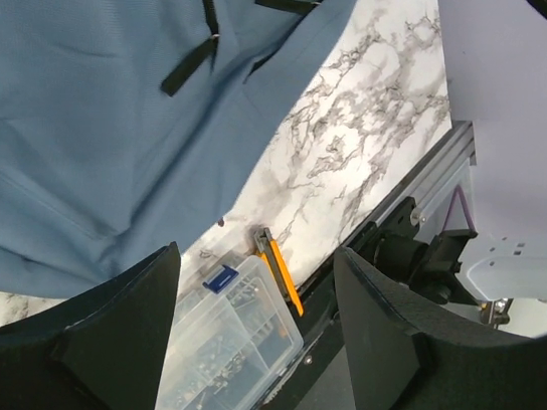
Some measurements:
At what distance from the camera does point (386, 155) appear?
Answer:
I'd say 21.4 inches.
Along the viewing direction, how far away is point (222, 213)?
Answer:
Point (222, 213) sits about 12.8 inches away.
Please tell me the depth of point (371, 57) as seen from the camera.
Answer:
Estimated at 18.9 inches.
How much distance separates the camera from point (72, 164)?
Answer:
Looks like 9.3 inches.
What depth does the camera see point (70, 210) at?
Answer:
Approximately 9.4 inches.
